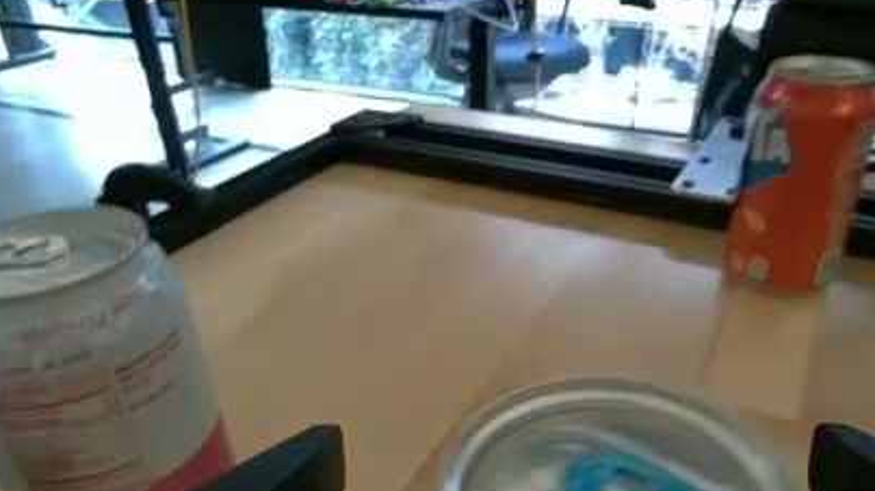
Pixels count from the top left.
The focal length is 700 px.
<question>side-to-side offset of the red can at x=821, y=96 from fingertips
Answer in millimeters.</question>
<answer>Right: 149 millimeters</answer>
<question>how far is the red can at x=821, y=96 in front of gripper along the direction its pointing
Answer in millimeters.</question>
<answer>~272 millimeters</answer>
